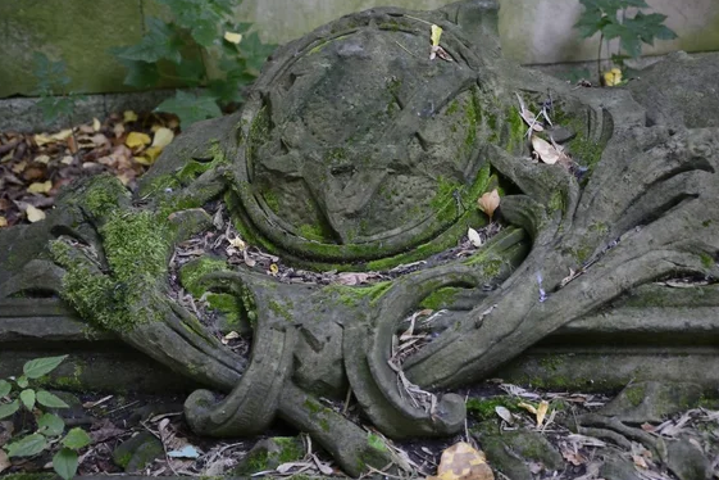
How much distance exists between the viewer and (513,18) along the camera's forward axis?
4389mm

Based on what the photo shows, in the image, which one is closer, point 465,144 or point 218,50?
point 465,144

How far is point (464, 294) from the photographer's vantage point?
8.25ft

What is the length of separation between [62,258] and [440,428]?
133 centimetres

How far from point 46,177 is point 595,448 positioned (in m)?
3.38

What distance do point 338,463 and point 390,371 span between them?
0.90 ft

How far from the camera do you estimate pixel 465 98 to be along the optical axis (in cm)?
294

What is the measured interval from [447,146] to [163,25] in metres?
1.99

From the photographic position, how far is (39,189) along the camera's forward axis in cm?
449

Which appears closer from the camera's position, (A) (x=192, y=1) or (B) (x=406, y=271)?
(B) (x=406, y=271)

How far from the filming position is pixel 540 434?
88.6 inches

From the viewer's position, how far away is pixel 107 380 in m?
2.65

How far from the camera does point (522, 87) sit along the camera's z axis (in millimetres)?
3066

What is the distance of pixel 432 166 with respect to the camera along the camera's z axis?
9.24 ft

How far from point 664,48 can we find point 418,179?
225 centimetres

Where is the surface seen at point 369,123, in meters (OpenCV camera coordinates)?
(0.03, -0.39, 2.86)

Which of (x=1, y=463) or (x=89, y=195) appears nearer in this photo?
(x=1, y=463)

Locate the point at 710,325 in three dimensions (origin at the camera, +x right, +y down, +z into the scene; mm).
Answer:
(933, 226, 2275)

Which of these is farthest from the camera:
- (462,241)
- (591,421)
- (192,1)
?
(192,1)

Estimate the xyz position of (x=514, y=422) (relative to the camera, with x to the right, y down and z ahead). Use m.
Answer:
(0.42, 0.49, 2.32)

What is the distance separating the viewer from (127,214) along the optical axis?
2827 mm

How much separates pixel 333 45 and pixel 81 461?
163 cm

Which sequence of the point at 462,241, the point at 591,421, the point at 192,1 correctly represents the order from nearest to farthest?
the point at 591,421
the point at 462,241
the point at 192,1
